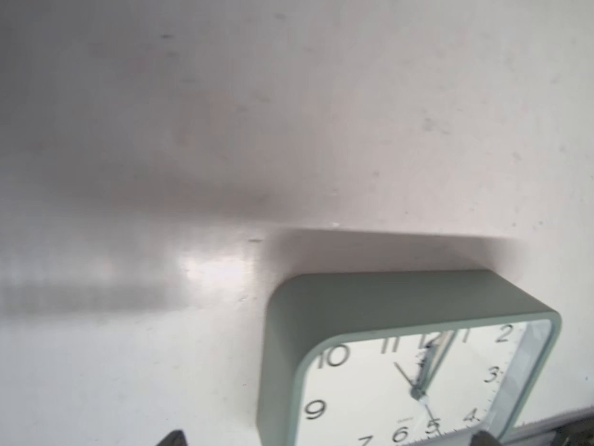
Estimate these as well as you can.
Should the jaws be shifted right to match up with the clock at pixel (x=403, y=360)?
yes
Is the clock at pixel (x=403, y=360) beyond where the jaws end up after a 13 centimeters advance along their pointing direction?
no
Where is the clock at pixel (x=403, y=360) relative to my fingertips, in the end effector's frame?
5.1 centimeters right, 3.2 centimeters down, 5.8 centimeters forward
